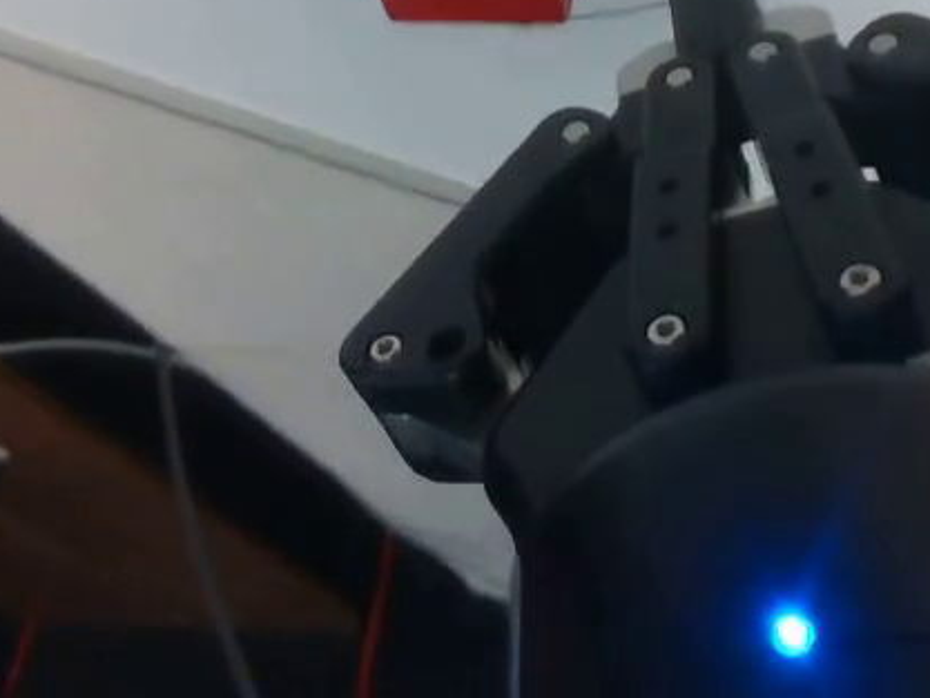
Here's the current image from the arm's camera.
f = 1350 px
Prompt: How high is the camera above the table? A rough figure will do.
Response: 11 inches

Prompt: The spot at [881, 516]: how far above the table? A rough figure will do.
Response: 9 inches

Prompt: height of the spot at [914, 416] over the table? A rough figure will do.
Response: 9 inches

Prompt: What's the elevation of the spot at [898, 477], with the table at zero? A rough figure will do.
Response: 9 inches

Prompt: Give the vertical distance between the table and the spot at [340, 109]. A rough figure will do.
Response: 0 inches

